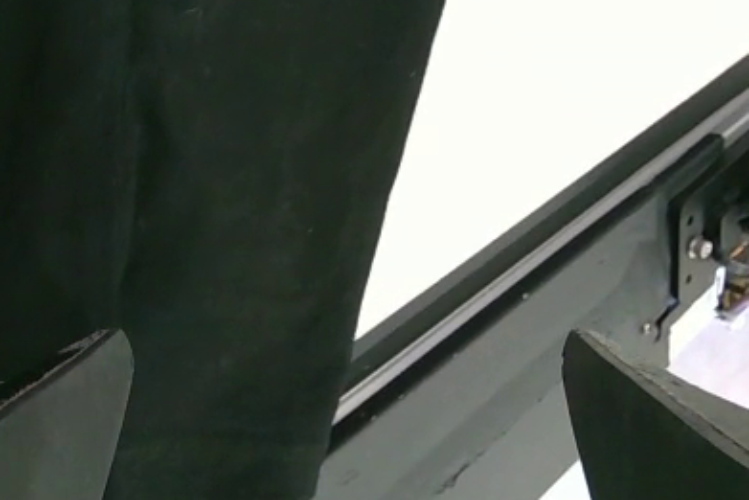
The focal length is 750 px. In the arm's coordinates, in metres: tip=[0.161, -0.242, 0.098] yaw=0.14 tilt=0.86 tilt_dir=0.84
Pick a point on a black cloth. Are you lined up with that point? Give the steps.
Black cloth: pixel (79, 75)
Spot straight below the gripper: (149, 240)
Offset right in the picture: about -0.015 m
Offset up in the picture: about 0.046 m
Picture right, in the arm's axes = (cos(yaw), sin(yaw)) = (cos(0.14), sin(0.14)) = (0.990, 0.140)
Picture up, in the arm's axes = (-sin(yaw), cos(yaw)) = (-0.140, 0.990)
Move = offset right * picture right + offset up * picture up = -0.015 * (0.990, 0.140) + 0.046 * (-0.140, 0.990) = (-0.021, 0.043) m
Goal = tip + move = (0.161, -0.242) + (-0.021, 0.043) = (0.140, -0.199) m
Distance to move = sqrt((-0.021)^2 + 0.043^2) = 0.048 m
Lined up (within 0.02 m)? 0.048 >= 0.02, so no
